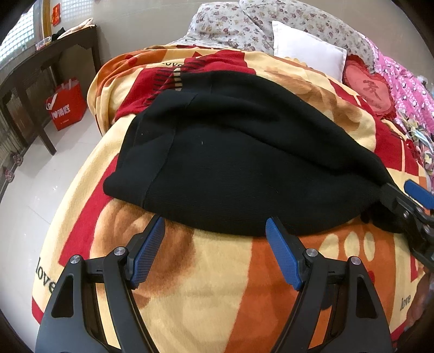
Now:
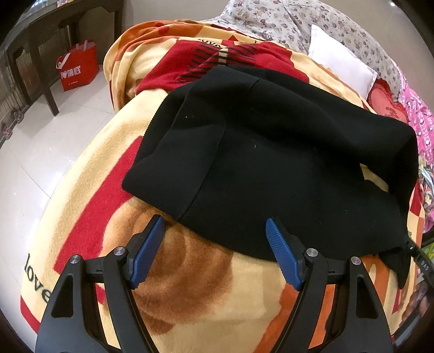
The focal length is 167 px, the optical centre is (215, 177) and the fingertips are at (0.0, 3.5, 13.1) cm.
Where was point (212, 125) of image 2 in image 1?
[163, 136]
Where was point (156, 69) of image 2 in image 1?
[127, 98]
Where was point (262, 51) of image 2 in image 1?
[211, 61]
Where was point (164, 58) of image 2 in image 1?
[132, 87]
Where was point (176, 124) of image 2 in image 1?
[136, 141]
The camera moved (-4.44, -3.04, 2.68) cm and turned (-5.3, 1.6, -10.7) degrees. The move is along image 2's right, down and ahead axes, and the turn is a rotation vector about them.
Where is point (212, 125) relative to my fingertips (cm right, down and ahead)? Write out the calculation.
Match in image 1: (163, 136)
Lens distortion: small
With the camera's turn undone = (163, 136) rotated by (5.3, -1.6, 10.7) degrees = (167, 109)
Parallax in x = 167 - 212 = -45 px
Pixels from centre = 167 - 215 = -48 px
Depth = (focal length * move right - pixels from centre * move ahead) / parallax = (167 * (-4.44) - (-48) * 2.68) / (-45) = (-741.48 - (-128.64)) / (-45) = -612.84 / (-45) = 13.6 cm
Right of the camera ≈ -0.2 cm
Down from the camera ≈ -4.4 cm
From the fingertips = (right, down, depth) - fingertips = (-0.2, -4.4, 13.6) - (0.0, 3.5, 13.1) = (-0.2, -7.9, 0.5) cm
Would the fingertips close on that exact spot? no
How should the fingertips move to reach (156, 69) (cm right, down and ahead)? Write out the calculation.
Match in image 1: (127, 98)
Lens distortion: too large to triangulate
Estimated depth ≈ 19.7 cm
Right of the camera ≈ -8.7 cm
Down from the camera ≈ -15.9 cm
From the fingertips = (right, down, depth) - fingertips = (-8.7, -15.9, 19.7) - (0.0, 3.5, 13.1) = (-8.7, -19.4, 6.6) cm
Would the fingertips close on that exact spot? no
